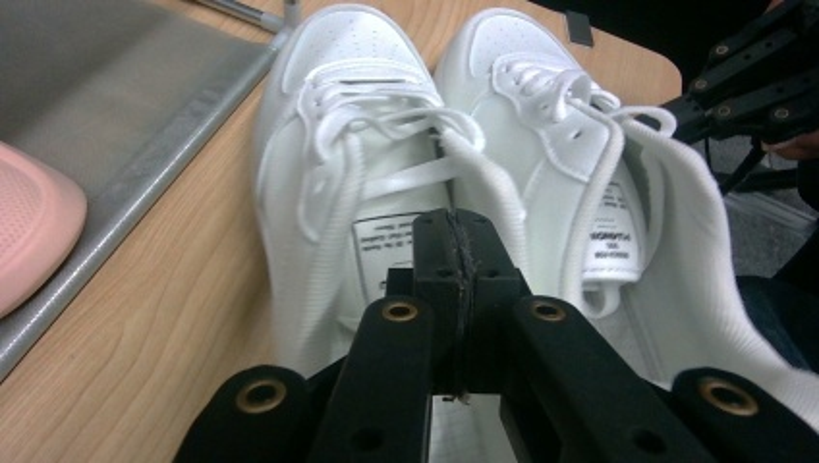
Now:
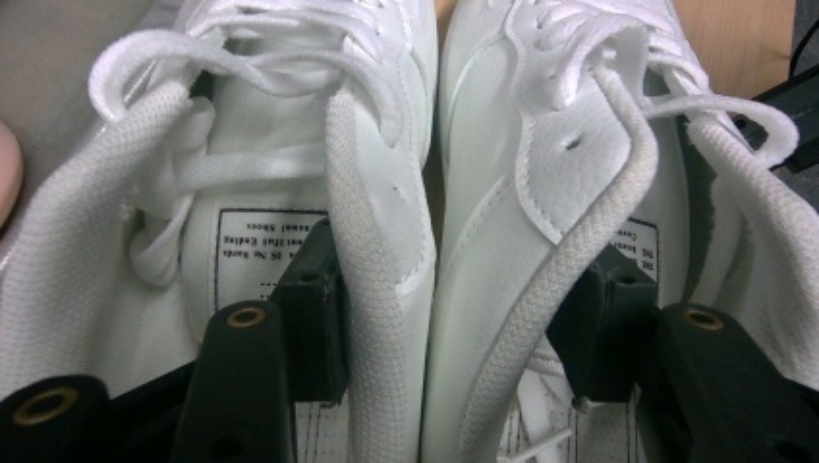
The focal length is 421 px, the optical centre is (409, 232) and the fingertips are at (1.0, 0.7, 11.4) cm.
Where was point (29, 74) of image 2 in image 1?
[94, 144]
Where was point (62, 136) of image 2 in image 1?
[116, 192]
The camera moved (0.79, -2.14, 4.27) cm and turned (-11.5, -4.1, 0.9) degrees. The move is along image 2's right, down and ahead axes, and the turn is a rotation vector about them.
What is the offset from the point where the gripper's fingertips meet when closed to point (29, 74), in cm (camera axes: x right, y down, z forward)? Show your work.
Match in image 1: (94, 144)
Lens distortion: small
Without the rotation = (94, 144) rotated by (11.5, 4.1, -0.9) degrees = (119, 63)
Disparity in x = 119 - 29 = 90 px
Pixels from centre = 119 - 409 = -290 px
Depth = (focal length · move right - pixels from centre · move ahead) / disparity = (421 · 0.79 - (-290) · 4.27) / 90 = (332.59 - (-1238.3)) / 90 = 1570.89 / 90 = 17.5 cm
Right of the camera ≈ -16.0 cm
Down from the camera ≈ -6.6 cm
From the fingertips = (right, down, depth) - fingertips = (-16.0, -6.6, 17.5) - (1.0, 0.7, 11.4) = (-17.0, -7.3, 6.1) cm
Would closing now pinch that exact spot? no
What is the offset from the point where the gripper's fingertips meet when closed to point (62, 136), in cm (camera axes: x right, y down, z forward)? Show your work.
Match in image 1: (116, 192)
Lens distortion: small
Without the rotation = (116, 192) rotated by (11.5, 4.1, -0.9) degrees = (147, 112)
Disparity in x = 147 - 62 = 85 px
Pixels from centre = 147 - 409 = -262 px
Depth = (focal length · move right - pixels from centre · move ahead) / disparity = (421 · 0.79 - (-262) · 4.27) / 85 = (332.59 - (-1118.74)) / 85 = 1451.33 / 85 = 17.1 cm
Right of the camera ≈ -14.3 cm
Down from the camera ≈ -4.0 cm
From the fingertips = (right, down, depth) - fingertips = (-14.3, -4.0, 17.1) - (1.0, 0.7, 11.4) = (-15.3, -4.7, 5.7) cm
Would closing now pinch that exact spot? no
